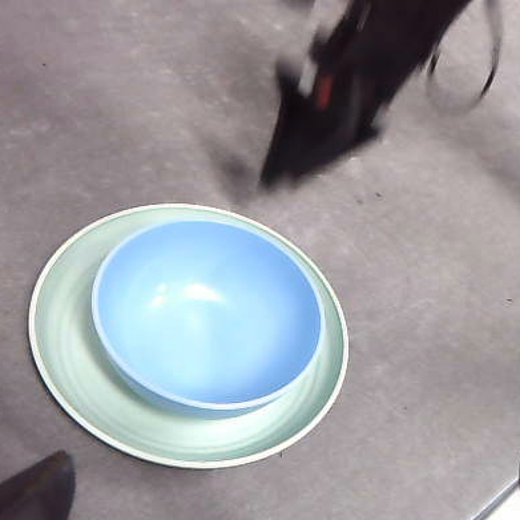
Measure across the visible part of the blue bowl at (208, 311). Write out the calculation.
Real span ≈ 13.8 cm
Opposite edges: (111, 362), (301, 268)
Span in the image = √((301 − 111)² + (362 − 268)²) = 212 px
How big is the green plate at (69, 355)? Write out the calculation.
Real span ≈ 20.5 cm
Opposite edges: (29, 336), (346, 336)
Span in the image = 346 − 29 = 317 px
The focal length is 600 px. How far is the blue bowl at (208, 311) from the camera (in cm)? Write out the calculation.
Depth = focal length × real span / span in the image = 600 × 13.8 / 212 = 39.1 cm
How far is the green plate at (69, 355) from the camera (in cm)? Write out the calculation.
Depth = focal length × real span / span in the image = 600 × 20.5 / 317 = 38.8 cm
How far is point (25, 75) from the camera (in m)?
0.510
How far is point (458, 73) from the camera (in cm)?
72.7
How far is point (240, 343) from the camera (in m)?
0.407
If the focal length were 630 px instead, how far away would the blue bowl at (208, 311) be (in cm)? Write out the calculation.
Depth = focal length × real span / span in the image = 630 × 13.8 / 212 = 41.0 cm
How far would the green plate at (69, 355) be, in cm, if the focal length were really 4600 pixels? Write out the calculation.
Depth = focal length × real span / span in the image = 4600 × 20.5 / 317 = 297.5 cm
